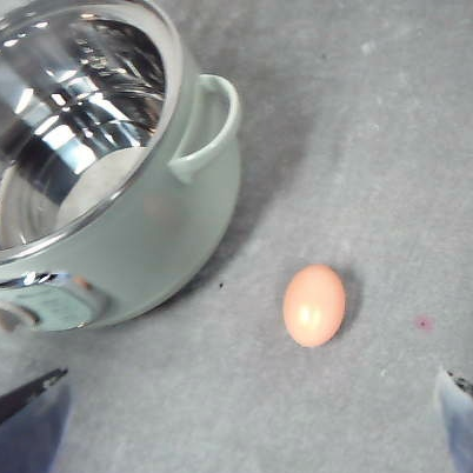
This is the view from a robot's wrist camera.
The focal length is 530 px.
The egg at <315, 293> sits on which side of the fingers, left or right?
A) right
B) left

A

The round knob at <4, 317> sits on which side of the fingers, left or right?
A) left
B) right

A

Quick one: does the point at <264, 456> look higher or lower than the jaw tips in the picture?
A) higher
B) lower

B

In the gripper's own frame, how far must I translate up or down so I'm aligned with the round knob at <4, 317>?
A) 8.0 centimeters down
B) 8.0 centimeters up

A

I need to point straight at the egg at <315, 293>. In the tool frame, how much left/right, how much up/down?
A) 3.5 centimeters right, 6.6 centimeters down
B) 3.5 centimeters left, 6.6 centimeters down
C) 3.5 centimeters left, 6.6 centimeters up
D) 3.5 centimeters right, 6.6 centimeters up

A

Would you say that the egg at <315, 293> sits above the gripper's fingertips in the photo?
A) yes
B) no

A

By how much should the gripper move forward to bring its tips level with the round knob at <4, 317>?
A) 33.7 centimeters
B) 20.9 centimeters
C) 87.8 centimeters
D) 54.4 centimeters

B

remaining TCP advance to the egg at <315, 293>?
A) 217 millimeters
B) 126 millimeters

A

